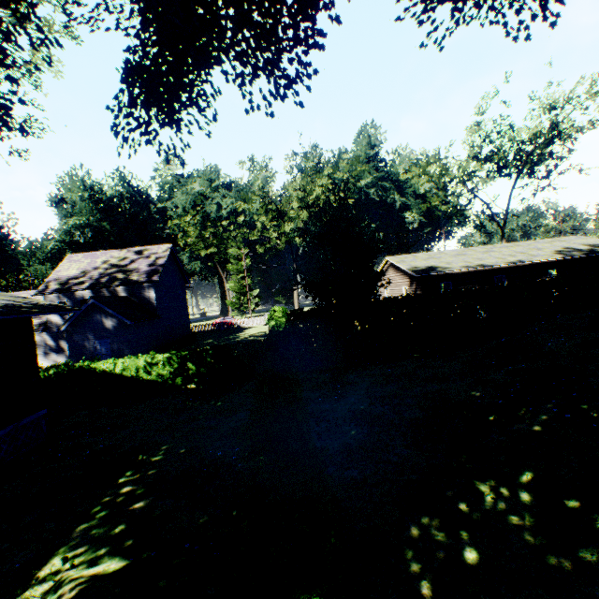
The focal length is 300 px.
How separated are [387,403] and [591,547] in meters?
6.05

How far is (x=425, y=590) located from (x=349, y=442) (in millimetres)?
4025

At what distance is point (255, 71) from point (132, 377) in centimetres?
1444

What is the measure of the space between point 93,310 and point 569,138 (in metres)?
52.9

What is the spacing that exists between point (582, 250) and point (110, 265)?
45474mm

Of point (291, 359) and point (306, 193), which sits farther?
point (306, 193)

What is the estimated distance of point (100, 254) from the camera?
1309 inches

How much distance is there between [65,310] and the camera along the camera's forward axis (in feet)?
34.1

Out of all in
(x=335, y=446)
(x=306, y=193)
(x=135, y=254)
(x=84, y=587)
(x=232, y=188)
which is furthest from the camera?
(x=232, y=188)

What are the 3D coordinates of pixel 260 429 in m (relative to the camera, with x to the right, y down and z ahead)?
(-0.69, 2.30, 5.32)

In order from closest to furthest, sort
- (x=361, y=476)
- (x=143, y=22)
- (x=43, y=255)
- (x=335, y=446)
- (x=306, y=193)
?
(x=361, y=476)
(x=335, y=446)
(x=143, y=22)
(x=306, y=193)
(x=43, y=255)

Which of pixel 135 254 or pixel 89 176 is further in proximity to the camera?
pixel 89 176

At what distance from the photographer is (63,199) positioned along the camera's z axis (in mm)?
62312

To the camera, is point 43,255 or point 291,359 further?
point 43,255

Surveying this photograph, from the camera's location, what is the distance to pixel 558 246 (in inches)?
1139

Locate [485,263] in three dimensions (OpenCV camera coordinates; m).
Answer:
(16.08, -3.12, 25.92)

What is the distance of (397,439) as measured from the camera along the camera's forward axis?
7.73 meters

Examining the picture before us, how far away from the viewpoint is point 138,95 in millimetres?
9508

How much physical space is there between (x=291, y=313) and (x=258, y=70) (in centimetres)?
1106

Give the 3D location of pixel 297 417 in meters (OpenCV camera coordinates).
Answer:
(-0.04, 2.24, 5.67)

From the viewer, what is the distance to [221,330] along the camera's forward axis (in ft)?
143

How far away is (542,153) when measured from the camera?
123 ft

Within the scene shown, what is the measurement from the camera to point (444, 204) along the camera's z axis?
256 feet
